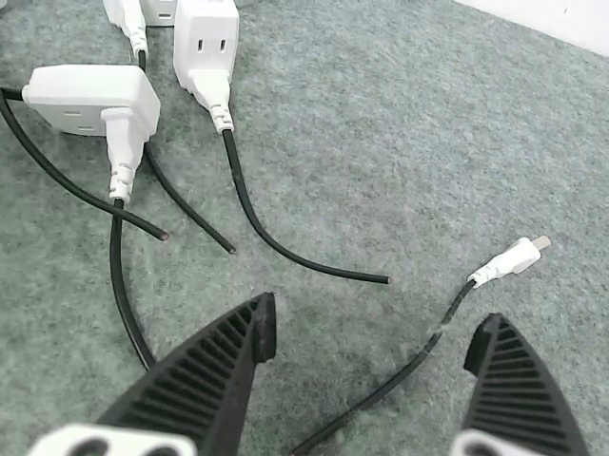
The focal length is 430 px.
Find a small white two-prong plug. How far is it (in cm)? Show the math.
Position in the image: (523, 254)
Edges: (503, 252), (519, 273)
Apparent span = √((519 − 503)² + (273 − 252)²) = 26 px
Physical span ≈ 1.5 cm
Depth = focal length × physical span ÷ apparent span = 430 × 1.5 ÷ 26 = 24.8 cm
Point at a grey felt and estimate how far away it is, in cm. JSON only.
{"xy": [417, 135], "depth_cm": 26.8}
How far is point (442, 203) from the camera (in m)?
0.24
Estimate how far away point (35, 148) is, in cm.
18.8
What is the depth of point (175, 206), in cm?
20.0
